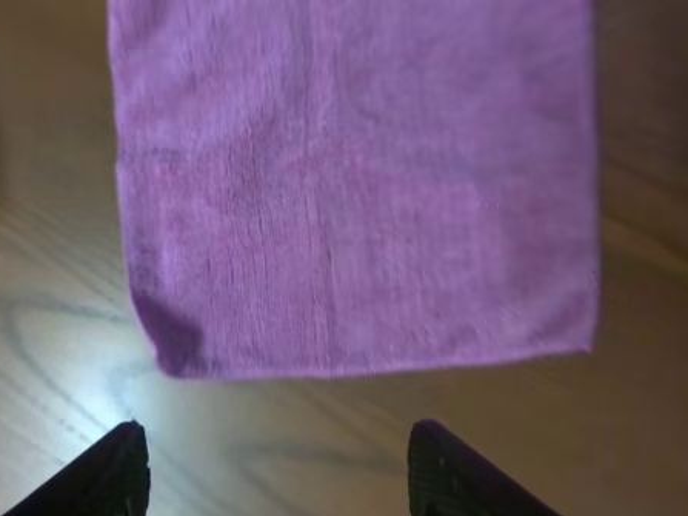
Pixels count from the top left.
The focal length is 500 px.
**Question:** How far forward of the tool tip is the purple cloth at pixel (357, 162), along the tool axis? In millimetres, please.
**Answer:** About 248 mm.

**Question:** My fingers vs the purple cloth: how far apart, left to right? In millimetres, please.
**Answer:** 52 mm to the right.

